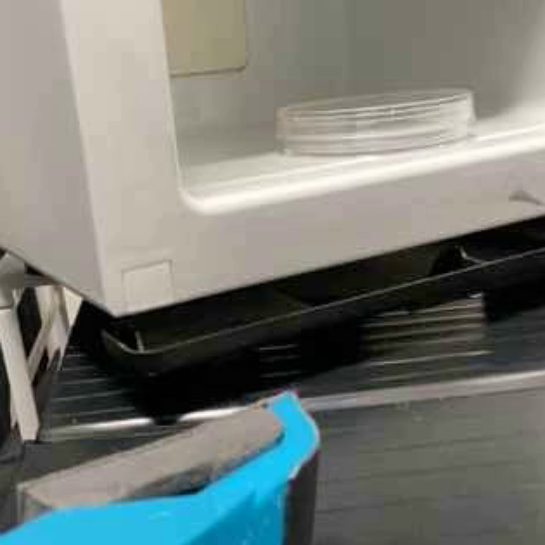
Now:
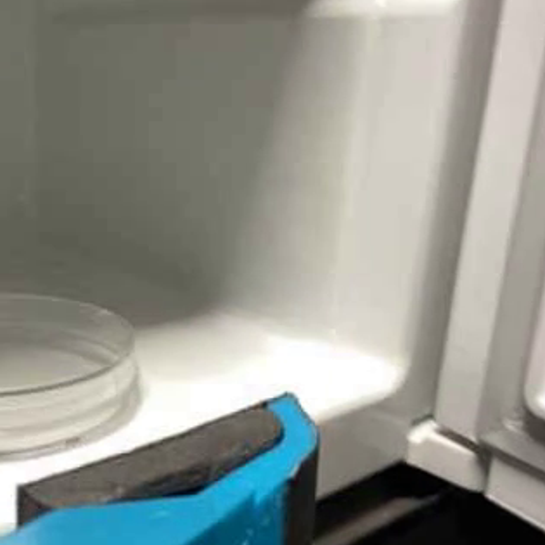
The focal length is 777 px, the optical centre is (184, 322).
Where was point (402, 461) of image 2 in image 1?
out of view
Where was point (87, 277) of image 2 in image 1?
hidden
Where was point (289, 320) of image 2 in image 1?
out of view
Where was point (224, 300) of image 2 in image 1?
[520, 99]
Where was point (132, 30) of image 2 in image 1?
out of view
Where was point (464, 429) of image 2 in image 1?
out of view
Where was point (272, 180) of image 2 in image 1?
out of view
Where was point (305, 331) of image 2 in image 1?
out of view
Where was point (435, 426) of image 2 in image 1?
out of view
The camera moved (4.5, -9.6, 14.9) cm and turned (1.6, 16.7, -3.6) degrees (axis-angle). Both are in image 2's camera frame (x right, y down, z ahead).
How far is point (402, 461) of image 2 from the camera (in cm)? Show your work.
In image 1: out of view, so can't triangulate
Depth by eye ≈ 29.0 cm
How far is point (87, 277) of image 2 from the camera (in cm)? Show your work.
In image 1: hidden, so can't triangulate
Depth by eye ≈ 39.5 cm
